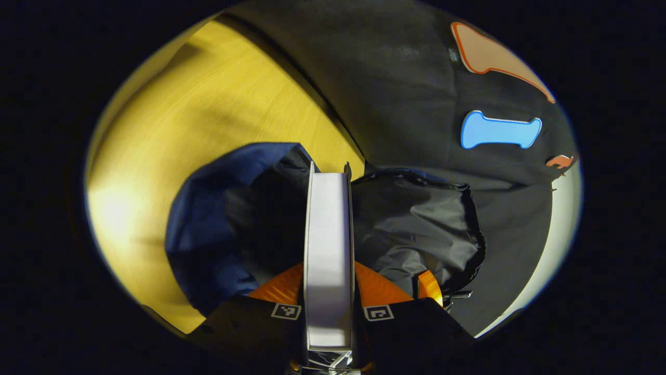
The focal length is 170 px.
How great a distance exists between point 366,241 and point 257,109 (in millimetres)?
267

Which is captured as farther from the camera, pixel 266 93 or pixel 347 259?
pixel 266 93

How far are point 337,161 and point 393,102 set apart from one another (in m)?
0.237

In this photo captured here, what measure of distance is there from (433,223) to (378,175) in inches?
4.25

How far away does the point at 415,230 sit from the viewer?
177 millimetres

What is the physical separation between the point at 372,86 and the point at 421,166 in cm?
38.1

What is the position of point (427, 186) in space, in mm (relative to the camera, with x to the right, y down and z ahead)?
(122, -6, 189)

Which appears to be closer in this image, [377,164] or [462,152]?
[462,152]

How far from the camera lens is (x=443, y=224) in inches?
6.86

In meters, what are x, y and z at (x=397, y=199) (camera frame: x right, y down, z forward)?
(0.081, 0.012, 0.198)

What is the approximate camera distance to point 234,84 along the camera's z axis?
16.7cm

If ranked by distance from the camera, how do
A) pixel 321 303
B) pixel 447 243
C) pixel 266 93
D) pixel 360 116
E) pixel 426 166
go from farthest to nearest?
pixel 426 166, pixel 360 116, pixel 266 93, pixel 447 243, pixel 321 303

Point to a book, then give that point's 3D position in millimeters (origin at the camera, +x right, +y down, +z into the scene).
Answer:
[328,250], at (-3, 48, 111)

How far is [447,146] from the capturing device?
1.221 feet

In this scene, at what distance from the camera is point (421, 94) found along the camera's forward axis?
0.774 ft

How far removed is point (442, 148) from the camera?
1.280ft

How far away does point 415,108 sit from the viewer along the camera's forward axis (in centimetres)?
28.1

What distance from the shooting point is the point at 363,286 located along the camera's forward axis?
94 millimetres
